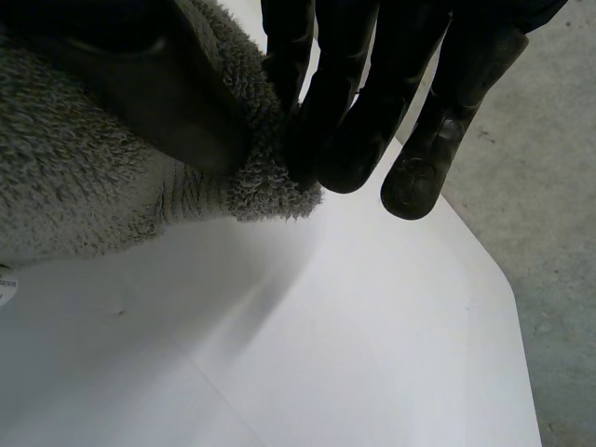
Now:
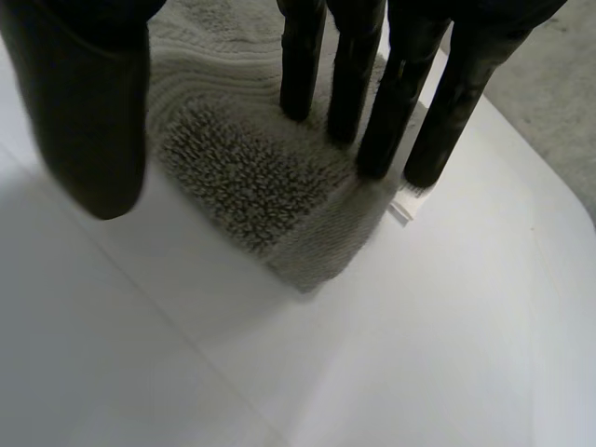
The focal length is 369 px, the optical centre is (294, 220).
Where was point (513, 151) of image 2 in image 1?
[454, 234]
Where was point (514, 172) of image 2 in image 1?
[455, 255]
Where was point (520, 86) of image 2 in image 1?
[460, 178]
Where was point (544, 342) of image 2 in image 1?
[475, 407]
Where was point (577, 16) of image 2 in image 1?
[501, 133]
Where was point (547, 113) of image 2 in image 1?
[480, 201]
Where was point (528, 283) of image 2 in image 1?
[464, 358]
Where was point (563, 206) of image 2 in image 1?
[491, 281]
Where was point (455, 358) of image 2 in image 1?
[414, 426]
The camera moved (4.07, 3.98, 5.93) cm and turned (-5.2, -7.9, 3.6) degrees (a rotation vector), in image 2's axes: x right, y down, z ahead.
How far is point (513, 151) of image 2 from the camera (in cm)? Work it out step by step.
In image 1: (454, 234)
Lens distortion: small
With the camera's turn undone = (454, 234) rotated by (5.2, 7.9, -3.6) degrees = (519, 188)
Disparity in y = 188 - 151 = 37 px
Pixels from centre = 188 - 220 = -32 px
Depth = (focal length × move down - pixels from centre × move ahead) / disparity = (369 × 3.98 - (-32) × 5.93) / 37 = (1468.62 - (-189.76)) / 37 = 1658.38 / 37 = 44.8 cm
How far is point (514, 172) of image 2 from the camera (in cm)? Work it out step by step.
In image 1: (455, 255)
Lens distortion: small
With the camera's turn undone = (455, 255) rotated by (5.2, 7.9, -3.6) degrees = (520, 210)
Disparity in y = 210 - 172 = 38 px
Pixels from centre = 210 - 220 = -10 px
Depth = (focal length × move down - pixels from centre × move ahead) / disparity = (369 × 3.98 - (-10) × 5.93) / 38 = (1468.62 - (-59.3)) / 38 = 1527.92 / 38 = 40.2 cm
